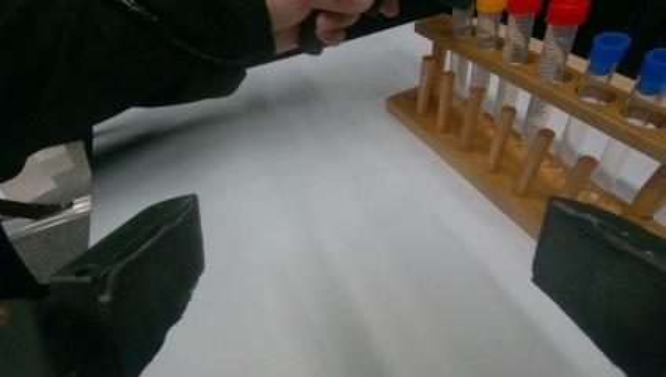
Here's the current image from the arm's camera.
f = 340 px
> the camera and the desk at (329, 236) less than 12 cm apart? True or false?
false
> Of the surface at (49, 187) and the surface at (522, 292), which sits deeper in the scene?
surface at (49, 187)
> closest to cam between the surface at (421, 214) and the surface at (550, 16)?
surface at (550, 16)
